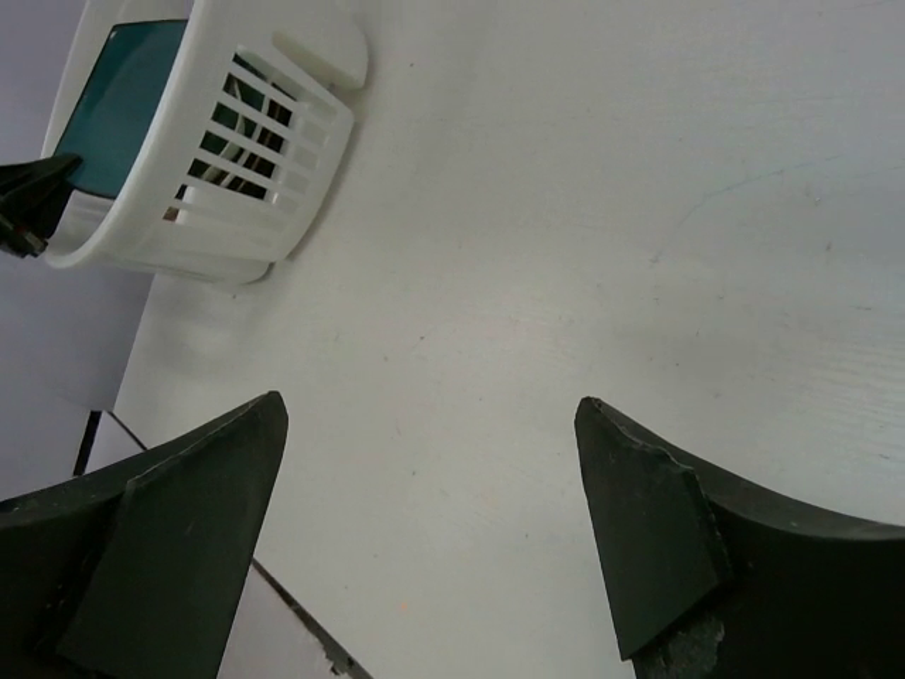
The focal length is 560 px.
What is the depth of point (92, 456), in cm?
77.8
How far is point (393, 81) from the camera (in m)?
0.482
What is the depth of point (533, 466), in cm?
31.5
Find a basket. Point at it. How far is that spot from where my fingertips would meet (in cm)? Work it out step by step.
Where the fingertips would meet: pixel (429, 409), depth ≈ 14.9 cm
Basket: pixel (234, 169), depth ≈ 42.8 cm
Ahead = object depth - fingertip depth = 42.8 - 14.9 = 27.9 cm
Right of the fingertips ≈ -16.4 cm
Down from the fingertips ≈ -15.6 cm
Straight-line distance = sqrt(ahead^2 + right^2 + down^2) = sqrt(27.9^2 + (-16.4)^2 + (-15.6)^2) = 35.9 cm
